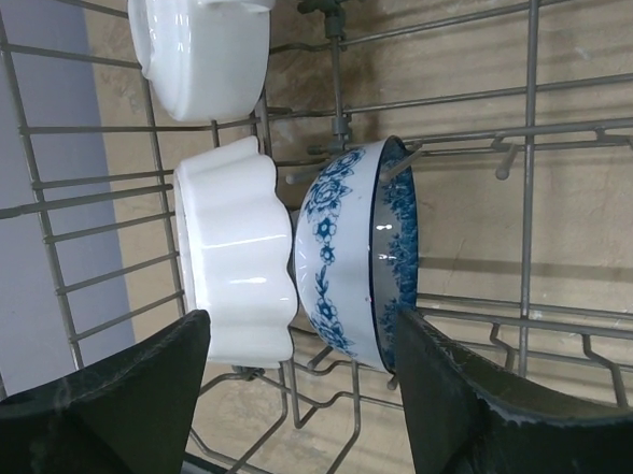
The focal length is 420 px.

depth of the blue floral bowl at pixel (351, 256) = 16.2 centimetres
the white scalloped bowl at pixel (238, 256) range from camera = 19.7 centimetres
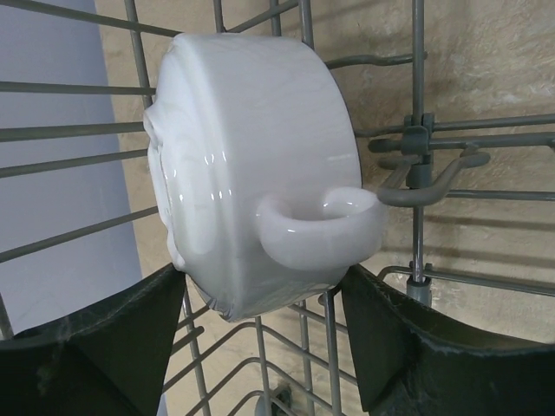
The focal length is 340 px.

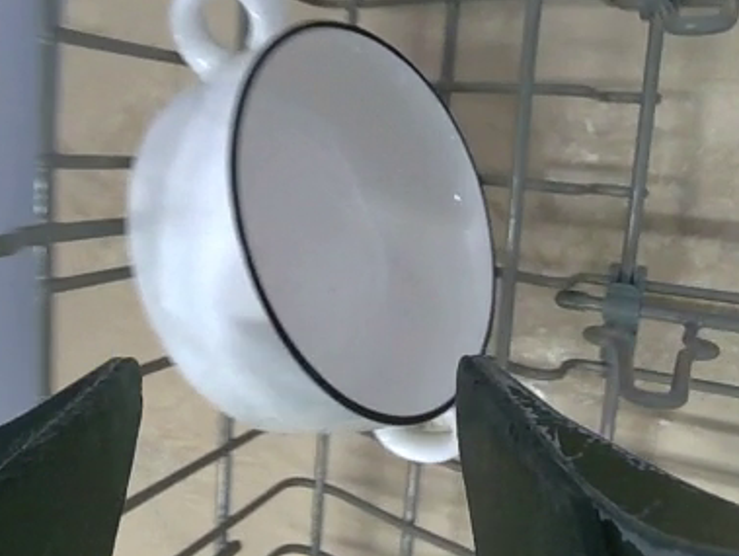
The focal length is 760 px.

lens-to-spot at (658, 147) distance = 26.8 centimetres
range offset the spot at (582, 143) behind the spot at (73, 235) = 9.9 centimetres
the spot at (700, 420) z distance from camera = 27.2 centimetres
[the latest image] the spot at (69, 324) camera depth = 39.9 centimetres
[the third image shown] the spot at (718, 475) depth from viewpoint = 27.2 centimetres
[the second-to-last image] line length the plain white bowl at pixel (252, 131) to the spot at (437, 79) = 12.4 centimetres
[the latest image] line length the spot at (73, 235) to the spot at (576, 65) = 18.8 centimetres
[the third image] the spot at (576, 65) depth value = 27.6 centimetres
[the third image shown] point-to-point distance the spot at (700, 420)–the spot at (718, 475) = 2.0 centimetres
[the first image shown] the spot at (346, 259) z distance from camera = 16.4 centimetres
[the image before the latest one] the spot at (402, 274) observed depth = 19.9 centimetres
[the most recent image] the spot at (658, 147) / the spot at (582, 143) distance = 2.6 centimetres
